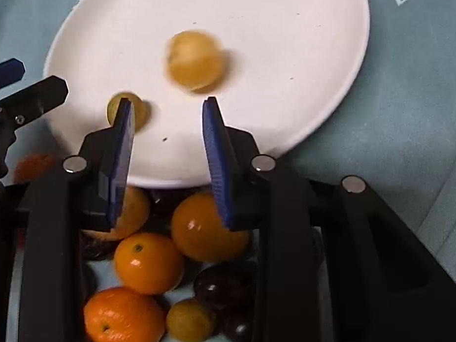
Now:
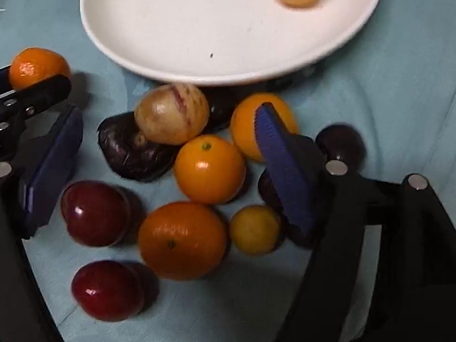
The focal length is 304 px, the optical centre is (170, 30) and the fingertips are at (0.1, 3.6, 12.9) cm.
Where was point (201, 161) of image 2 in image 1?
[134, 259]
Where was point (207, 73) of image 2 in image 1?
[158, 170]
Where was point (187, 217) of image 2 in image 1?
[123, 305]
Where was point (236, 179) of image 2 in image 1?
[170, 277]
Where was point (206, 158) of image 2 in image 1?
[138, 258]
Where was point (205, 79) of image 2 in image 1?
[156, 182]
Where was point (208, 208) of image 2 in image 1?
[146, 298]
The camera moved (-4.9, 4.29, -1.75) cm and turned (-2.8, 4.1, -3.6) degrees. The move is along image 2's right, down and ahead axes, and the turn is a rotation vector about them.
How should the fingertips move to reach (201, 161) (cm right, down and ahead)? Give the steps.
Same point in image 1: (134, 259)
Lens distortion: too large to triangulate
Depth: about 14.0 cm
Right of the camera: about 1.5 cm
Down from the camera: about 6.4 cm
Offset = (right, down, depth) - fingertips = (1.5, 6.4, 14.0) - (0.1, 3.6, 12.9) = (1.4, 2.8, 1.1) cm
Between the fingers? no
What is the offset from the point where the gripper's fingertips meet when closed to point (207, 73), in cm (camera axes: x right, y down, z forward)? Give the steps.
Same point in image 1: (158, 170)
Lens distortion: large, but it mostly cancels out here
Without the rotation = (158, 170) rotated by (2.8, -4.1, 3.6) degrees = (128, 152)
Disparity in x = 128 - 207 = -79 px
Pixels from centre = 128 - 170 = -42 px
Depth = (focal length * move right - pixels from centre * move ahead) / disparity = (304 * (-4.9) - (-42) * (-1.75)) / (-79) = (-1489.6 - 73.5) / (-79) = -1563.1 / (-79) = 19.8 cm
Right of the camera = (x - centre x) * depth / focal length = (207 - 170) * 19.8 / 304 = 2.4 cm
Down from the camera = (y - centre y) * depth / focal length = (73 - 30) * 19.8 / 304 = 2.8 cm
Offset = (right, down, depth) - fingertips = (2.4, 2.8, 19.8) - (0.1, 3.6, 12.9) = (2.3, -0.8, 6.9) cm
Between the fingers? no
